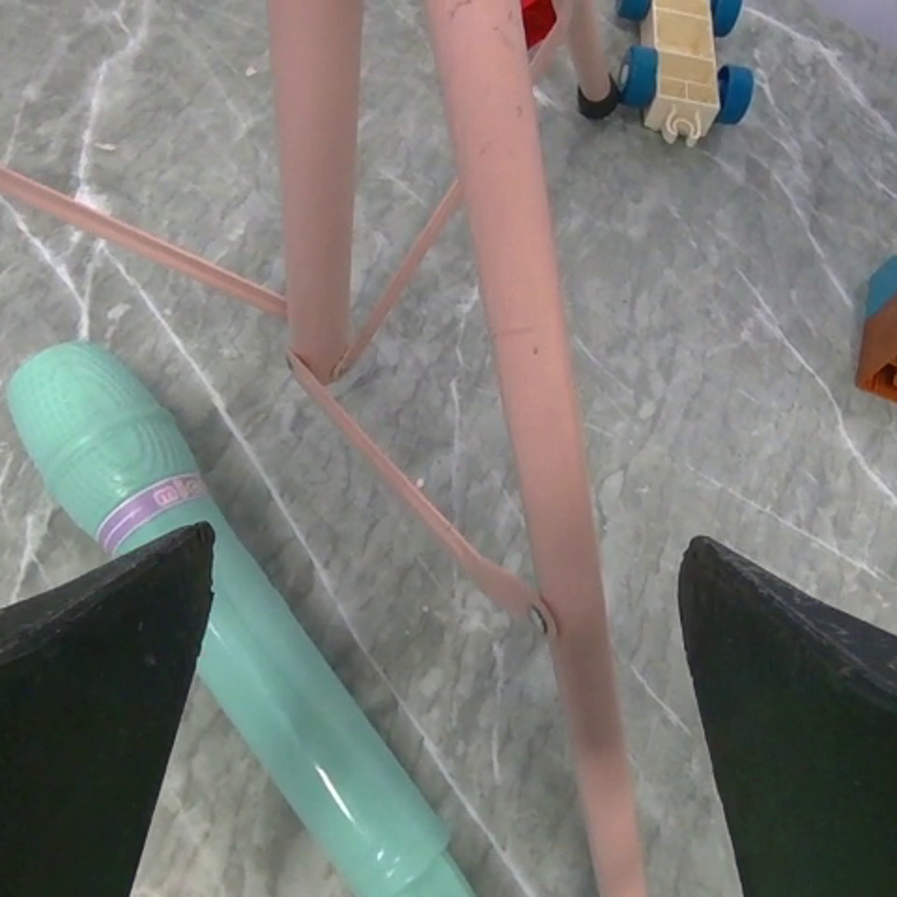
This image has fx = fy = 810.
Q: To measure how far the mint-green tube near 230,654 is from the gripper, holding the tape's zero end at the mint-green tube near 230,654, which way would the tape run as seen from the camera, left or right?
1) left
2) right
A: 2
Q: If a depth image from this camera shows near things brighter, would the wheeled toy near 681,45 appear darker than the mint-green tube near 230,654?
1) yes
2) no
A: 1
Q: If a vertical line is drawn on the image halfway between the wheeled toy near 681,45 and the mint-green tube near 230,654, is the wheeled toy near 681,45 to its right or left?
1) right
2) left
A: 1
Q: If the mint-green tube near 230,654 and the wheeled toy near 681,45 were slid sideways until both sat on one line of sight from the camera, which would be hidden behind the other, the mint-green tube near 230,654 or the wheeled toy near 681,45?
1) the wheeled toy
2) the mint-green tube
A: 1
Q: If the camera pans left, does the wheeled toy near 681,45 leave the frame earlier or later than whatever is at the centre right now?
1) earlier
2) later
A: 1
Q: If the photo were flipped upside down, which of the mint-green tube near 230,654 or the wheeled toy near 681,45 would end up nearer the bottom edge?
1) the mint-green tube
2) the wheeled toy
A: 2
